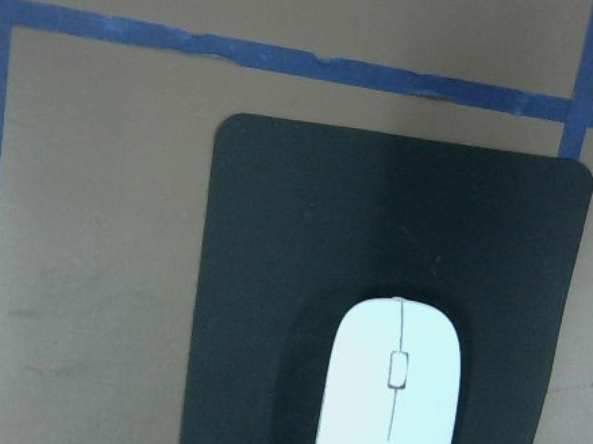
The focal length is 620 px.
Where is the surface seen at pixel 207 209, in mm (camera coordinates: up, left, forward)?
(5, 37, 259)

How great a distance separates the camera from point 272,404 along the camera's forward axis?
0.277 meters

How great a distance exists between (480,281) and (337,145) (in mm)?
89

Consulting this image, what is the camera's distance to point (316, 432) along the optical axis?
0.923 ft

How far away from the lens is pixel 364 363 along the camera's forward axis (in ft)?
0.881

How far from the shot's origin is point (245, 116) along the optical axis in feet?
0.833

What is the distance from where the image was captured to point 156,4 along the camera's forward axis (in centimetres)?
24.4

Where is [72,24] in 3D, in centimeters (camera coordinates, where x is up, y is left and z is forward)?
(7.6, 8.6, 24.2)

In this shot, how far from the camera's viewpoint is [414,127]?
0.861 feet

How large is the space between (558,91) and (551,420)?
15.2 centimetres

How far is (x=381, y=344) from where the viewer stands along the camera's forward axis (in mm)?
269

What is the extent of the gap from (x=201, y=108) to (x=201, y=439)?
145 millimetres

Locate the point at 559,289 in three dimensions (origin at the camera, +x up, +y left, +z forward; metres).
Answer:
(-0.031, -0.119, 0.281)

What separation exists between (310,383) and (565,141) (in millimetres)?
154

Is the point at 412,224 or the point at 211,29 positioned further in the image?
the point at 412,224

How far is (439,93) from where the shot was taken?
0.261 m

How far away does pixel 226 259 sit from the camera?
26.4 cm

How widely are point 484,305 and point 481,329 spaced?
11 millimetres

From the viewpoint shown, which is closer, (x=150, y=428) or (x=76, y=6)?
(x=76, y=6)

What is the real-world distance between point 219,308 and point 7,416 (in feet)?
0.338
